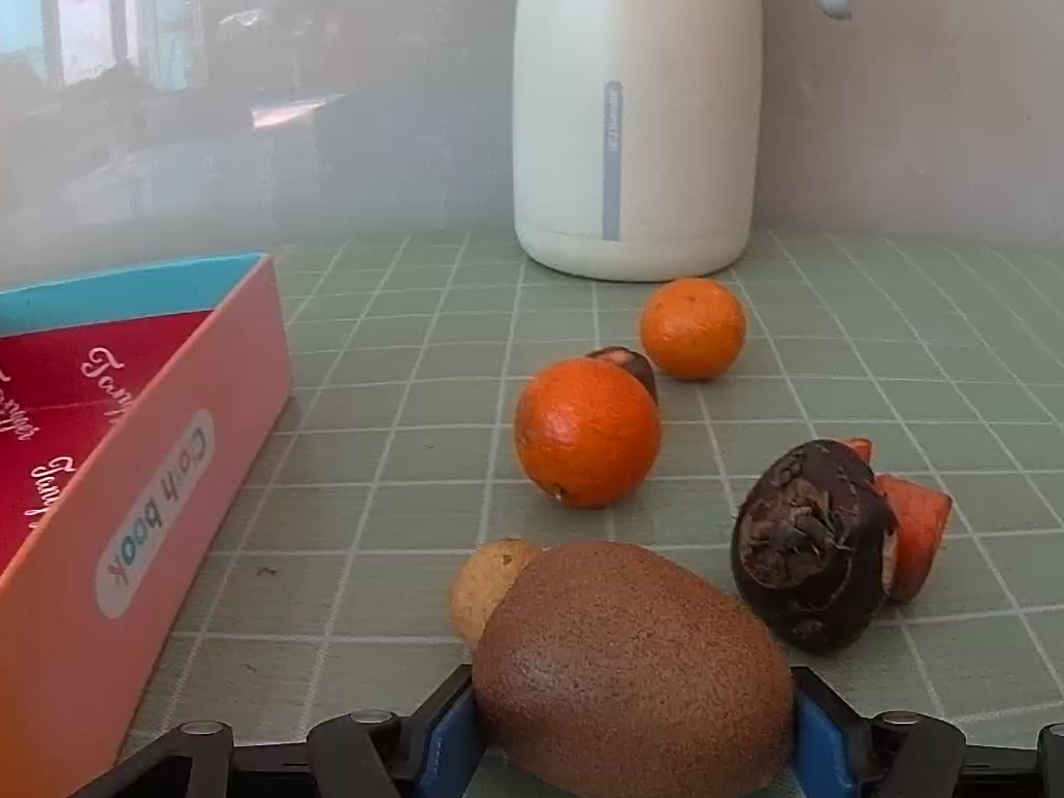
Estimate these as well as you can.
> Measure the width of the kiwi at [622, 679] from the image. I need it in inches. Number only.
2.2
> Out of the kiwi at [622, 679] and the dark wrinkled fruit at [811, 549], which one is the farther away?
dark wrinkled fruit
